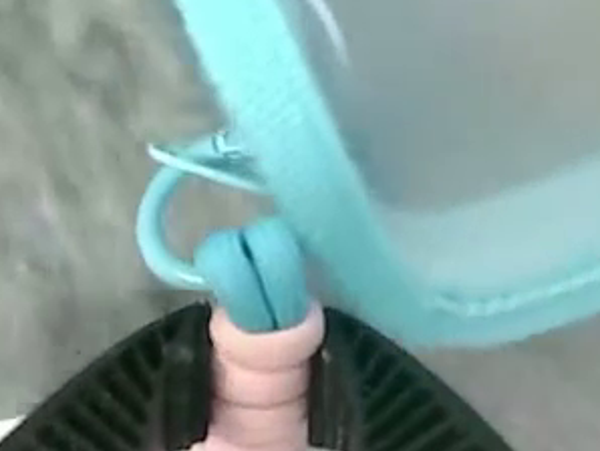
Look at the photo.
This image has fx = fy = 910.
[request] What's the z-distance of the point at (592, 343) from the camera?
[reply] The point at (592, 343) sits about 15.1 centimetres away.
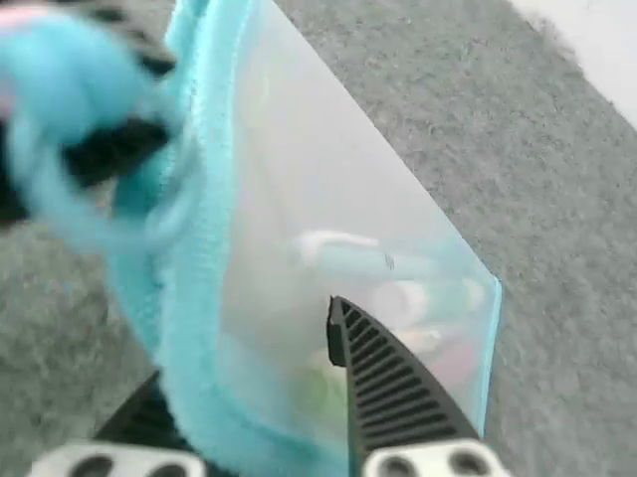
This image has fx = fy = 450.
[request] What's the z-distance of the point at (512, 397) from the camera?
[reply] The point at (512, 397) sits about 24.4 centimetres away.
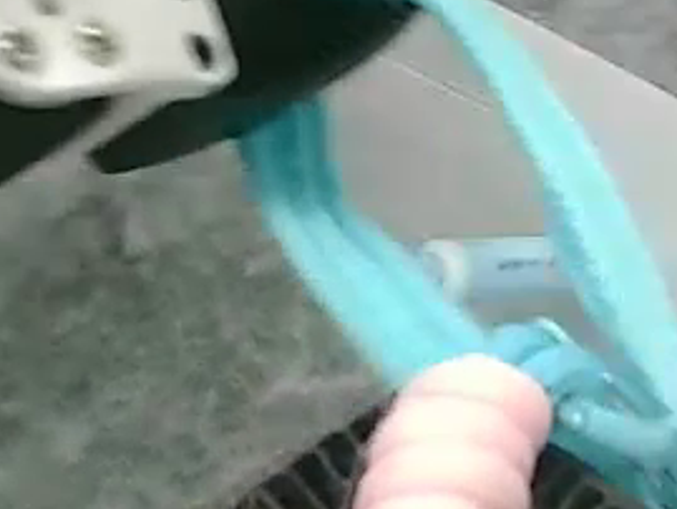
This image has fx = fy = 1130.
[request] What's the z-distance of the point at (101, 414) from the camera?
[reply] The point at (101, 414) sits about 26.8 centimetres away.
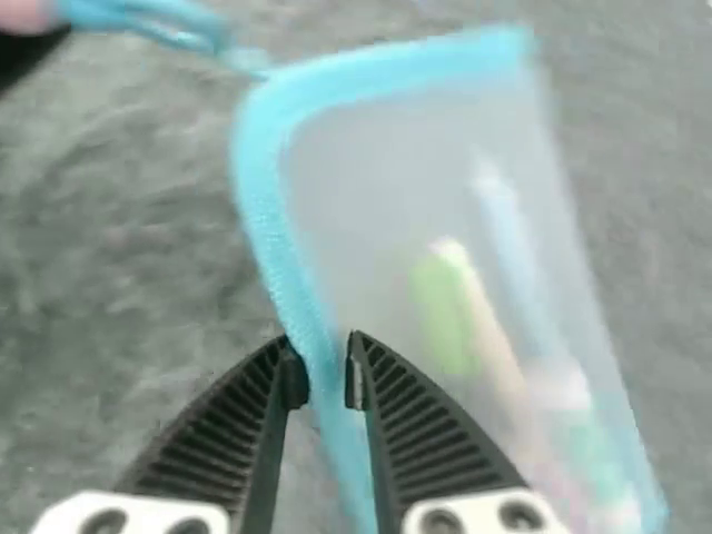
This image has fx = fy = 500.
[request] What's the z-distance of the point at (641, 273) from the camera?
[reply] The point at (641, 273) sits about 25.6 centimetres away.
